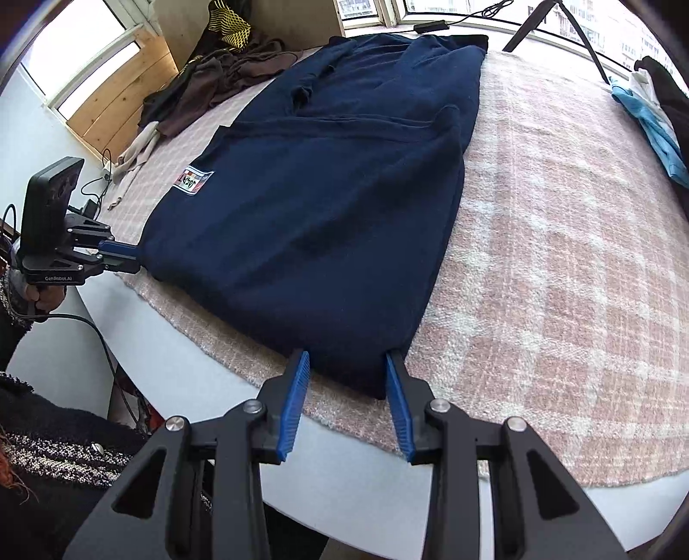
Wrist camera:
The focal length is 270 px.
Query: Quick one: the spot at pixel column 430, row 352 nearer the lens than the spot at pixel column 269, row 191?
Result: Yep
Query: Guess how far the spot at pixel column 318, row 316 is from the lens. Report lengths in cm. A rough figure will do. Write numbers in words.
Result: Fourteen centimetres
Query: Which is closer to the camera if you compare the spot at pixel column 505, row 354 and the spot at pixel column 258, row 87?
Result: The spot at pixel column 505, row 354
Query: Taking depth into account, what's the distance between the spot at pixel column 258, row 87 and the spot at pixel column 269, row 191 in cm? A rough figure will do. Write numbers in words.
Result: Thirty-two centimetres
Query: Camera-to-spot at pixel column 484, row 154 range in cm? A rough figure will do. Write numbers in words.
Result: Sixteen centimetres
